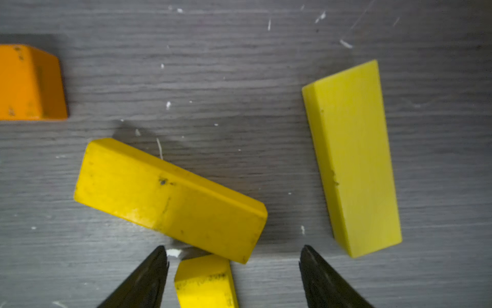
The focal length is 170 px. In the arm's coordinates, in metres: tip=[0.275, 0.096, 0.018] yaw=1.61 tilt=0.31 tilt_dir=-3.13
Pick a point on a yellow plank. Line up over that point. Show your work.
Yellow plank: pixel (342, 98)
Spot straight below the gripper: (239, 253)
Offset right in the picture: about 0.046 m
Offset up in the picture: about 0.076 m
Picture right, in the arm's axes = (cos(yaw), sin(yaw)) = (cos(1.61), sin(1.61)) = (-0.039, 0.999)
Picture up, in the arm's axes = (-sin(yaw), cos(yaw)) = (-0.999, -0.039)
Move = offset right * picture right + offset up * picture up = 0.046 * (-0.039, 0.999) + 0.076 * (-0.999, -0.039) = (-0.078, 0.043) m
Goal = tip + move = (0.275, 0.096) + (-0.078, 0.043) = (0.197, 0.139) m
Length of the move = sqrt((-0.078)^2 + 0.043^2) = 0.089 m
Lined up already (within 0.02 m)? 0.089 >= 0.02, so no
